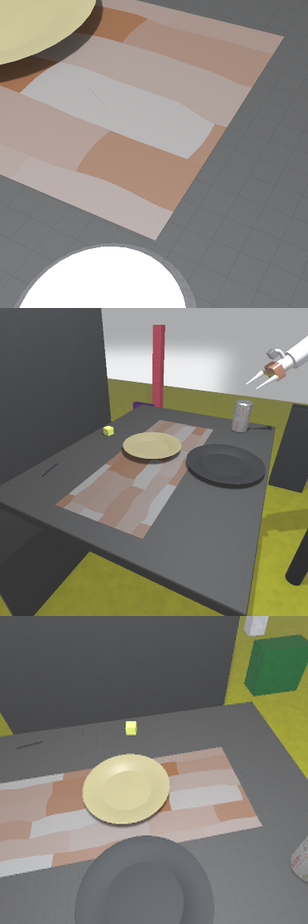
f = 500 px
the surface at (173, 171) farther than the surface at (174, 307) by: 20.0 cm
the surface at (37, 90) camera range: 44.7 cm
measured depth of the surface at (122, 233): 33.9 cm
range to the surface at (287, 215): 33.7 cm
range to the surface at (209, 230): 33.4 cm
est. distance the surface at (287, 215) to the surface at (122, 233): 11.2 cm
